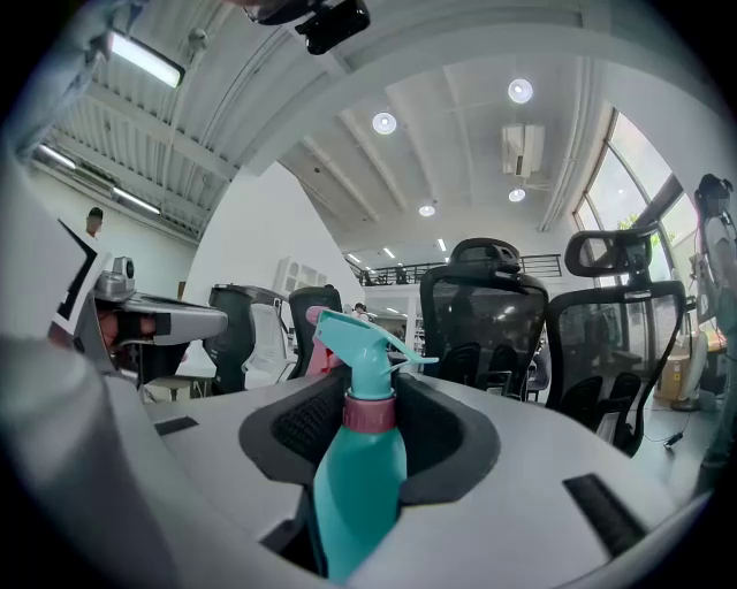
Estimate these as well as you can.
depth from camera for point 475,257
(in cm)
~56.3 cm.

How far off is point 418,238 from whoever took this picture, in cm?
~605.6 cm.

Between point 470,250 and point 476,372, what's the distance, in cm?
~43.0 cm.

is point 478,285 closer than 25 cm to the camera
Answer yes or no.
No.

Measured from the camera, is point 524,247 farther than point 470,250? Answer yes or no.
Yes.

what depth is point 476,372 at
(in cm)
~51.2 cm.

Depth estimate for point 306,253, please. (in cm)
~339.0 cm.

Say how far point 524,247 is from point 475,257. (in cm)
~565.1 cm.

